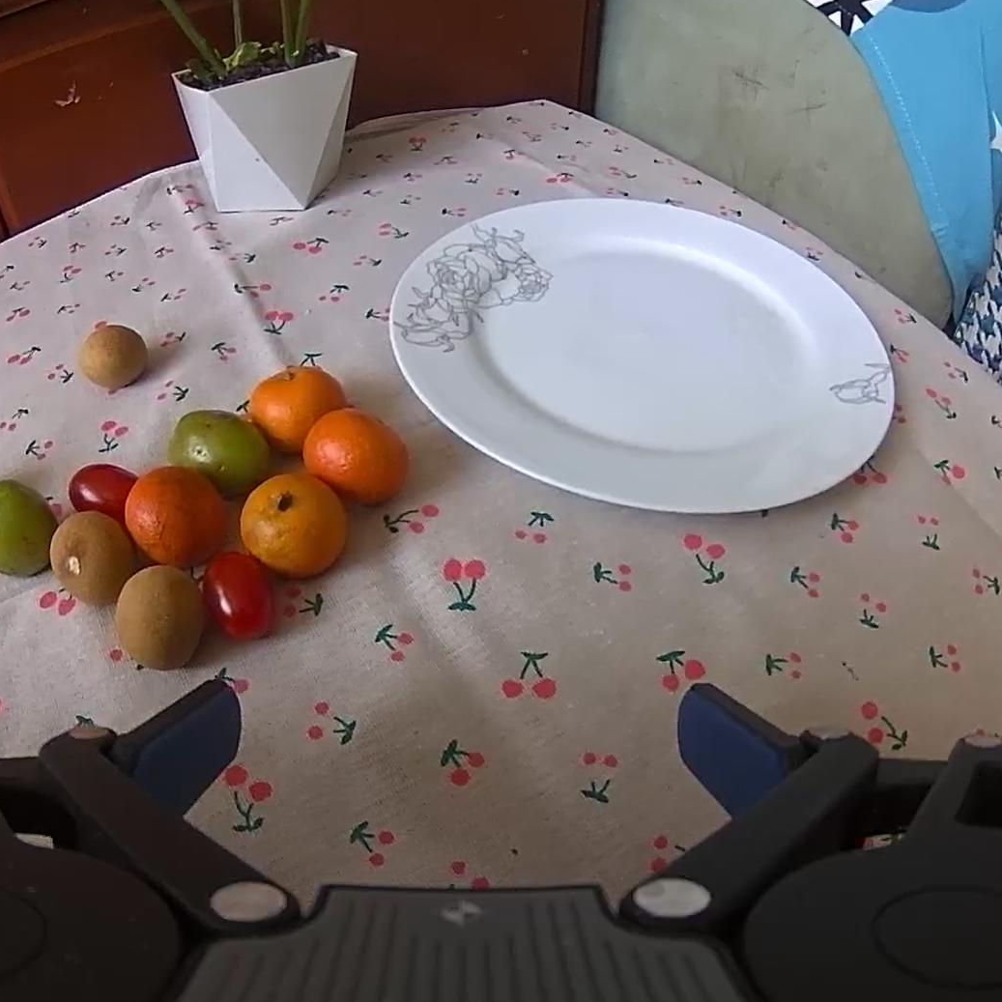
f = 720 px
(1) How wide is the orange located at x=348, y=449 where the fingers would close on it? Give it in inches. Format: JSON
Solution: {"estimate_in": 1.3}
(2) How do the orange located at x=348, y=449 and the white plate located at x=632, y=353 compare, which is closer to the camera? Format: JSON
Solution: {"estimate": "orange"}
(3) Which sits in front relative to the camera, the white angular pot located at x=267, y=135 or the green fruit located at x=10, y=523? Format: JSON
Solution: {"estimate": "green fruit"}
